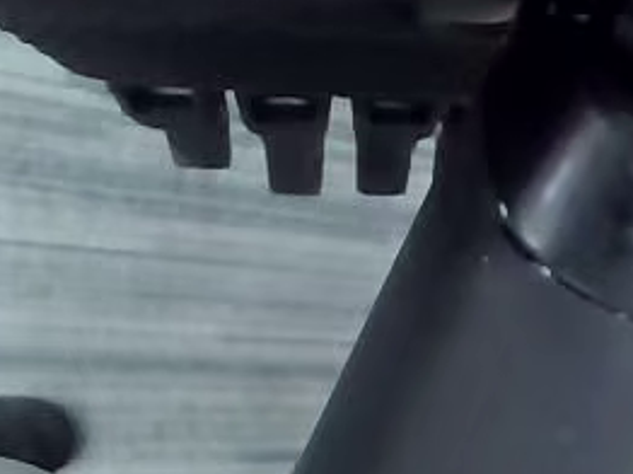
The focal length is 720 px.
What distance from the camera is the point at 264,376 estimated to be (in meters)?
0.617

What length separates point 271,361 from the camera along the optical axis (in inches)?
24.44

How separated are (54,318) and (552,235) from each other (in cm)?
58.2

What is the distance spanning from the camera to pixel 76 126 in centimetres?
62.3

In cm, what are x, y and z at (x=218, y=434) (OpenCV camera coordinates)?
(-8.0, 16.2, 59.5)

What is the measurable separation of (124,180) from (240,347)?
166 millimetres

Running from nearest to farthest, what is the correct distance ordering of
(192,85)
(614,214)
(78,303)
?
(614,214)
(192,85)
(78,303)

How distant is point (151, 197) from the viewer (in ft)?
2.056

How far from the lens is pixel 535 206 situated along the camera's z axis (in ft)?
0.154

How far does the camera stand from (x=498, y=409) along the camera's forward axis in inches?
1.93

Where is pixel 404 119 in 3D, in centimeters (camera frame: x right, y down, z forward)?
(1.4, -1.8, 11.5)

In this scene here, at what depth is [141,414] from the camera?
0.583 m

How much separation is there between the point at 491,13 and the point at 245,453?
573 millimetres

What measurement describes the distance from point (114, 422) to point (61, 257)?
13.5 cm

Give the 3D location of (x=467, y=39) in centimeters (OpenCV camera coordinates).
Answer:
(1.6, -2.1, 7.7)

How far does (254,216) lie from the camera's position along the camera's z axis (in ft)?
2.125

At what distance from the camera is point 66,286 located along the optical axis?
591mm

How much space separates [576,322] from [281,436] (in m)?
0.587

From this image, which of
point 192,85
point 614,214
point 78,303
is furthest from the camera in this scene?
point 78,303

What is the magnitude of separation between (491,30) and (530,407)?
4.2 centimetres

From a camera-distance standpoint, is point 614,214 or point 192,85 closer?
point 614,214

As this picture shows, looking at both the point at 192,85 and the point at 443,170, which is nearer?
the point at 443,170

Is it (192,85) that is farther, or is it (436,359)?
(192,85)
